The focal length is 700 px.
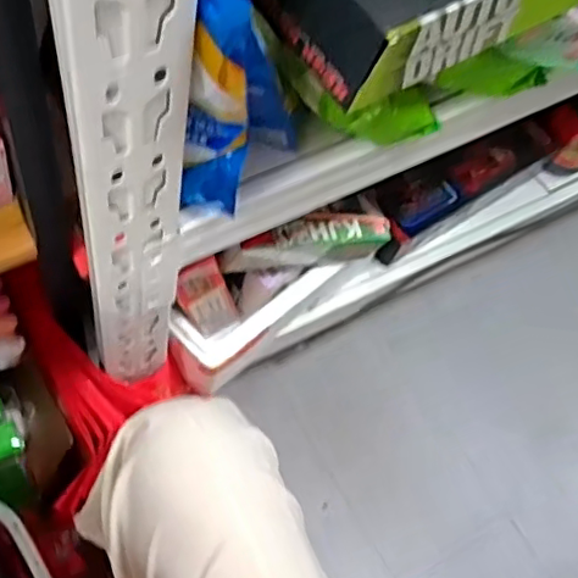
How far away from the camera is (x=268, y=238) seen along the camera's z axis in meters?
0.772

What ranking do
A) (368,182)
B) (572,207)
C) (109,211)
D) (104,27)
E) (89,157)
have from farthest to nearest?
(572,207) > (368,182) > (109,211) > (89,157) > (104,27)

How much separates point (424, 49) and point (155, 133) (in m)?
0.177

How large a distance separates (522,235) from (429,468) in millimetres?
387

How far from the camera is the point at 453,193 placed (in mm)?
1014

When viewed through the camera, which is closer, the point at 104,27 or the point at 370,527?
the point at 104,27

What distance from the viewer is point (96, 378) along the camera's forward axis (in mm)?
722

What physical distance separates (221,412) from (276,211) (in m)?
0.189

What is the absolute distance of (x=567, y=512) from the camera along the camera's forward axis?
1.066 m

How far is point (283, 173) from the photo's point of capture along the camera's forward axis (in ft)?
2.072

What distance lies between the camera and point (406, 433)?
3.546 ft

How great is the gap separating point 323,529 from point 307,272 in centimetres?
38.4

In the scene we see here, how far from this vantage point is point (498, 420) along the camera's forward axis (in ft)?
3.629

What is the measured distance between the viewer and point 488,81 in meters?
0.666

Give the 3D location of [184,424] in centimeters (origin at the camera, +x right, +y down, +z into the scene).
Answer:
(-8.6, 11.1, 55.2)

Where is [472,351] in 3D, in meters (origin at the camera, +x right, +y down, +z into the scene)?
(0.270, 0.101, 1.130)

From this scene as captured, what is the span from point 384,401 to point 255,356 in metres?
0.300

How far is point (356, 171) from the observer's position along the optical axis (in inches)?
26.75

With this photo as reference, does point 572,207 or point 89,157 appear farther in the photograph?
point 572,207

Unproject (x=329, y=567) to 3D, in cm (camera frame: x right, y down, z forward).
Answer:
(5.2, 39.1, 97.3)

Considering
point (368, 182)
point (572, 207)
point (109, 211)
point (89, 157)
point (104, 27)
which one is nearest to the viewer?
point (104, 27)

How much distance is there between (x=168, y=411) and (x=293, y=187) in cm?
22.6
